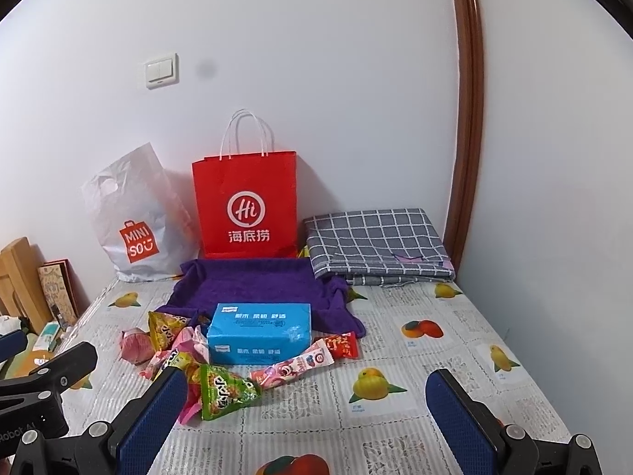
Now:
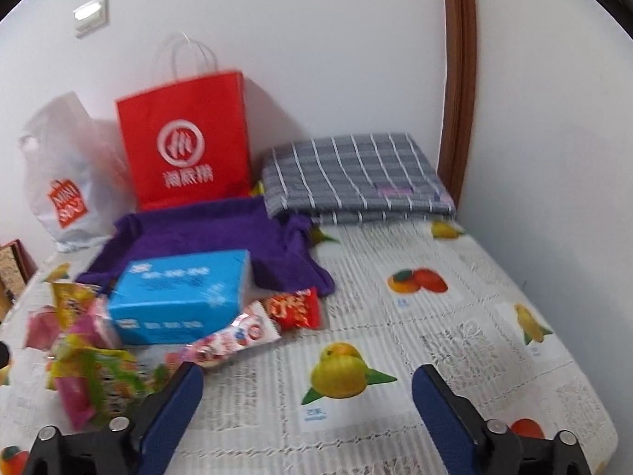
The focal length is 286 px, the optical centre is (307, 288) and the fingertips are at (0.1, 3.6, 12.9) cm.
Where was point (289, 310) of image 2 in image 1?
[338, 345]
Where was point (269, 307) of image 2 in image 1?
[326, 343]
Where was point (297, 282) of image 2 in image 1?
[341, 327]
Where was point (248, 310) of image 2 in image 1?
[315, 344]
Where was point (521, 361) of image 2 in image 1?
[490, 382]
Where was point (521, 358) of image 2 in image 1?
[491, 380]
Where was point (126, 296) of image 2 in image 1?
[221, 329]
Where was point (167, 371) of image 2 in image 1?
[256, 382]
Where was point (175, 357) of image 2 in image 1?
[262, 372]
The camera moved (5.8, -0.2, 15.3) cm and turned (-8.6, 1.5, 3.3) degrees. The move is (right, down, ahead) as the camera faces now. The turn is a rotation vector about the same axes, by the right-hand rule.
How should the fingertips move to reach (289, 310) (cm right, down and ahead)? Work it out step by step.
Match in image 1: (338, 345)
Lens distortion: small
Without the rotation = (338, 345) rotated by (8.6, -1.5, -3.3) degrees = (332, 300)
Shift in x = 332 − 289 = 43 px
Pixels from centre = 332 − 307 = 25 px
Depth = (focal length × move right − pixels from centre × move ahead) ÷ shift = (286 × 5.8 − 25 × 15.3) ÷ 43 = (1658.8 − 382.5) ÷ 43 = 1276.3 ÷ 43 = 29.7 cm
Right of the camera = (x − centre x) × depth ÷ focal length = (289 − 307) × 29.7 ÷ 286 = -1.9 cm
Down from the camera = (y − centre y) × depth ÷ focal length = (310 − 288) × 29.7 ÷ 286 = 2.3 cm
From the fingertips = (right, down, depth) − fingertips = (-1.9, 2.3, 29.7) − (0.1, 3.6, 12.9) = (-2.0, -1.3, 16.8) cm
Is that point where the fingertips would close? no
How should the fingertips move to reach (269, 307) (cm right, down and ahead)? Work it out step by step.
Match in image 1: (326, 343)
Lens distortion: small
Without the rotation = (326, 343) rotated by (8.6, -1.5, -3.3) degrees = (320, 298)
Shift in x = 320 − 269 = 51 px
Pixels from centre = 320 − 307 = 13 px
Depth = (focal length × move right − pixels from centre × move ahead) ÷ shift = (286 × 5.8 − 13 × 15.3) ÷ 51 = (1658.8 − 198.9) ÷ 51 = 1459.9 ÷ 51 = 28.6 cm
Right of the camera = (x − centre x) × depth ÷ focal length = (269 − 307) × 28.6 ÷ 286 = -3.8 cm
Down from the camera = (y − centre y) × depth ÷ focal length = (307 − 288) × 28.6 ÷ 286 = 1.9 cm
From the fingertips = (right, down, depth) − fingertips = (-3.8, 1.9, 28.6) − (0.1, 3.6, 12.9) = (-3.9, -1.7, 15.7) cm
Is that point where the fingertips would close? no
